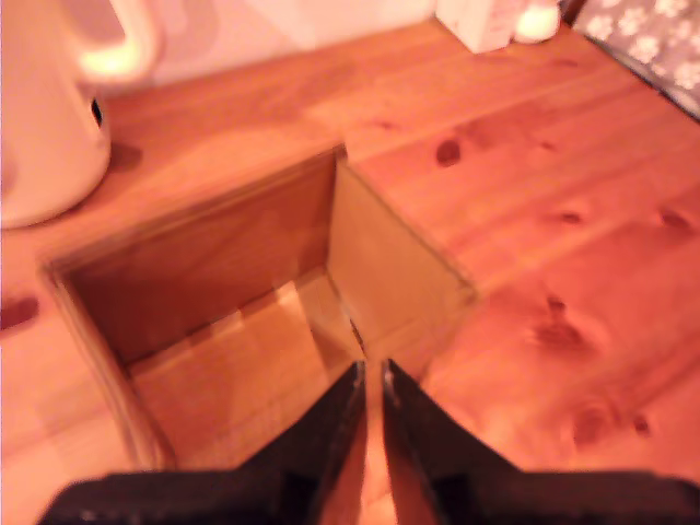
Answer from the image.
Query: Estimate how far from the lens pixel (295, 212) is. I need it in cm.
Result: approx. 27.0 cm
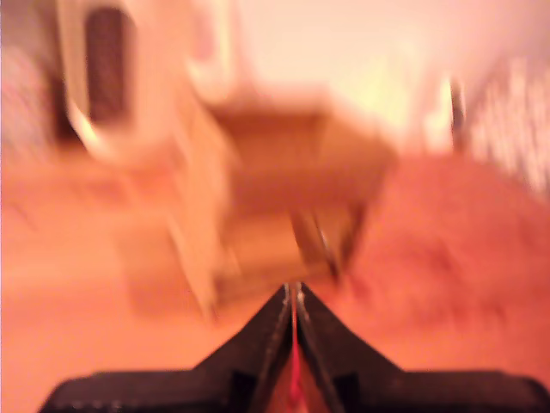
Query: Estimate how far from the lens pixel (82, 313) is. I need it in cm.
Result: approx. 33.7 cm
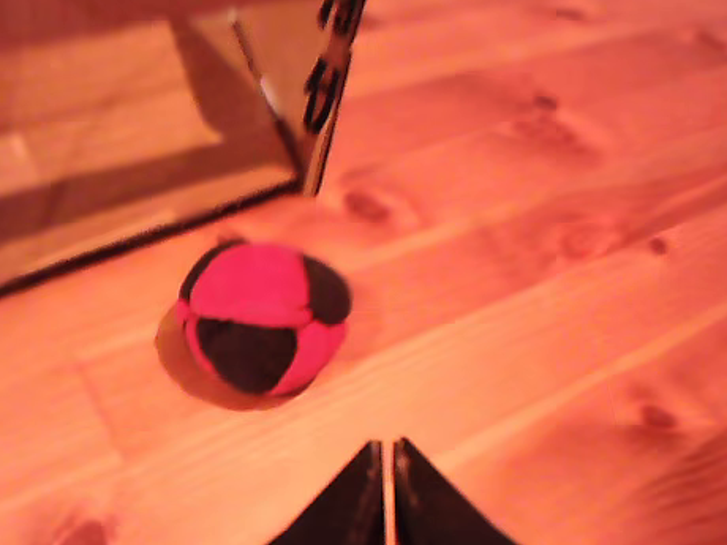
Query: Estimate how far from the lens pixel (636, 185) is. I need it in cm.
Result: approx. 38.9 cm
